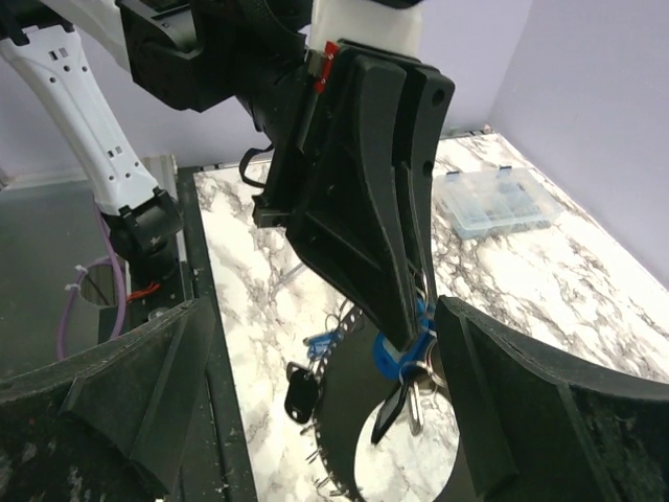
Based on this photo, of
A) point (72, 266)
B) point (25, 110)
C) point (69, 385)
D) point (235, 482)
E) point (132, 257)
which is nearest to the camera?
point (69, 385)

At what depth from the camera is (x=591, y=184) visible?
0.792 metres

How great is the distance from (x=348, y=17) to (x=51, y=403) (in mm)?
163

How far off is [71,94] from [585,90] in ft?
2.726

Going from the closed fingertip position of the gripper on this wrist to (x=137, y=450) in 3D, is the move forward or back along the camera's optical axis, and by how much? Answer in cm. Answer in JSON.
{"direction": "back", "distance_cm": 5.5}

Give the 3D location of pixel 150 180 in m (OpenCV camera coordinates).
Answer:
(-0.230, -0.090, 0.500)

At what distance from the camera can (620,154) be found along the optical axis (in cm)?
72.4

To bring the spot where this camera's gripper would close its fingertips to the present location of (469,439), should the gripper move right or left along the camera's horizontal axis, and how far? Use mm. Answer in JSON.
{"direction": "right", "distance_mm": 42}

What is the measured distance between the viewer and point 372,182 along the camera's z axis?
0.173 m

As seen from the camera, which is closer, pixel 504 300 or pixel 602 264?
pixel 504 300

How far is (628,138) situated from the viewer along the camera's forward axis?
0.705 meters

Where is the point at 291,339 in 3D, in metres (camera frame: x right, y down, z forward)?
(-0.064, 0.116, 0.560)

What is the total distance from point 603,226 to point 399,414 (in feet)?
2.545

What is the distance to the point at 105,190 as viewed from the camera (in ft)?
1.534

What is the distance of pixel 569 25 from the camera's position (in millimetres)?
768

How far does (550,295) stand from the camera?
2.134ft

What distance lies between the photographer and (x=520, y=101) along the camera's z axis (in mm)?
916

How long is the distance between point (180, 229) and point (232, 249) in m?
0.123

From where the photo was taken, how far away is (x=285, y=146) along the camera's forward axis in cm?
19.1

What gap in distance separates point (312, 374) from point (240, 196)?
543 mm

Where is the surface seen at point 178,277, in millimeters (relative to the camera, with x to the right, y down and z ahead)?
(-235, 35, 603)

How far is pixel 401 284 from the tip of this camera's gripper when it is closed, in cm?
4.4

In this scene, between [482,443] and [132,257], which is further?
[132,257]

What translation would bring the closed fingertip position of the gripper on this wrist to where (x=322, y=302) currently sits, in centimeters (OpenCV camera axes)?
(-1.7, 5.2, 45.6)

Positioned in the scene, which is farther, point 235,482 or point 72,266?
point 72,266

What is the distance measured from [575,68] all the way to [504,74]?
187 millimetres

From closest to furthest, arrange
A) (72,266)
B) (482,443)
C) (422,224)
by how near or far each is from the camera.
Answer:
(482,443), (422,224), (72,266)
